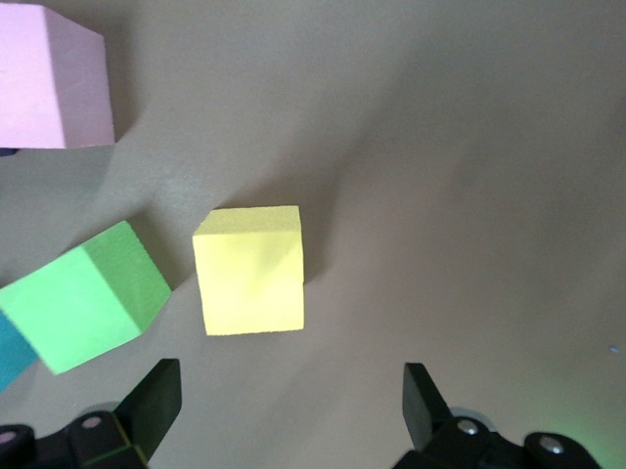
Does the yellow block near x=246, y=248 span more than 0.036 meters in width?
A: No
B: Yes
Answer: B: Yes
If the robot picked up the green block near x=96, y=297, which way would it have to carry it in the image to reach the pink block near x=55, y=103, down or up?
A: up
B: down
Answer: A: up
Moving the yellow block near x=246, y=248 toward the green block near x=96, y=297: is that a move to the left or to the right in this view?
A: left
B: right
Answer: A: left
In the camera view, which way is the pink block near x=55, y=103 from the yellow block near x=246, y=248: left or right?
A: right
B: left
Answer: B: left
To get to the yellow block near x=246, y=248, does the pink block near x=55, y=103 need to travel up or down in the frame?
A: down
B: up
Answer: A: down
